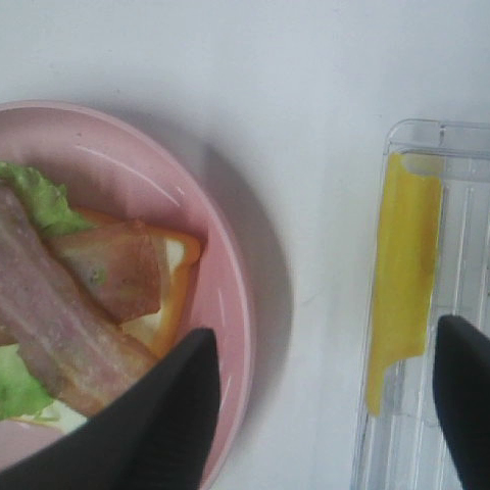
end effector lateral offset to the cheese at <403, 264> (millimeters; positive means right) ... +39
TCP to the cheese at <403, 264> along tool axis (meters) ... 0.094
